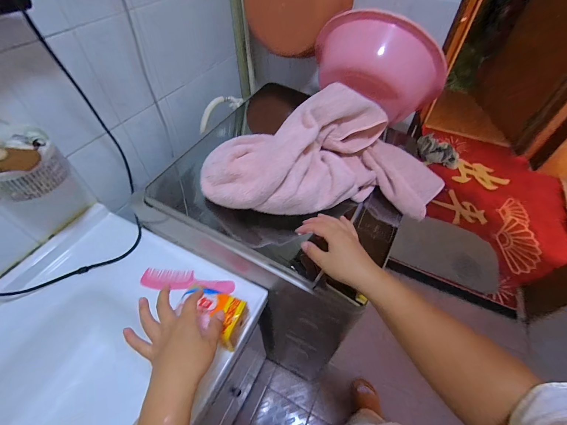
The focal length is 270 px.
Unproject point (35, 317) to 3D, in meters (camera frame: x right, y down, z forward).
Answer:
(-0.518, 0.219, 0.558)

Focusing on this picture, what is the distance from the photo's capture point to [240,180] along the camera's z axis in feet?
1.667

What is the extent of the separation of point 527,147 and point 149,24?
2.245 meters

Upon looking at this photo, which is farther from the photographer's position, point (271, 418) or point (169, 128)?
point (271, 418)

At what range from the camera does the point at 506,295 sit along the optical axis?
1.358 metres

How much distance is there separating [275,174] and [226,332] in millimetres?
274

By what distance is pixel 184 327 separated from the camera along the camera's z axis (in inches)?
12.70

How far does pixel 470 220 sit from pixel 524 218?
306mm

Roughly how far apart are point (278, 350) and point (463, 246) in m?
1.161

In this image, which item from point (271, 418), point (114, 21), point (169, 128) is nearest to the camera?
point (114, 21)

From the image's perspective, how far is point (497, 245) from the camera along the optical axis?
151.5 centimetres

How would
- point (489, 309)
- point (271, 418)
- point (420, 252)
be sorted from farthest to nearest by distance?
point (420, 252) → point (489, 309) → point (271, 418)

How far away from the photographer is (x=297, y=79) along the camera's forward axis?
1020 mm

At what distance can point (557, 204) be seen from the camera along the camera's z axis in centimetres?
173.7

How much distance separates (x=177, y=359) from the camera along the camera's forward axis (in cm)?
29.3

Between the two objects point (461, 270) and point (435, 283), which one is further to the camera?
point (461, 270)

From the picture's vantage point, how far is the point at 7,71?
445 mm

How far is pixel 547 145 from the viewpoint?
170.0cm

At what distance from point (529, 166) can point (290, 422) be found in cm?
212.8

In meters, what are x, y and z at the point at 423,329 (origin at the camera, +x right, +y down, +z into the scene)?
(0.163, 0.136, 0.310)

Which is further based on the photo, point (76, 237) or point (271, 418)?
point (271, 418)

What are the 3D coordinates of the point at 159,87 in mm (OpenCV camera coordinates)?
(-329, -331, 708)

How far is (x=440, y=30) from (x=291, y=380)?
4.272 ft
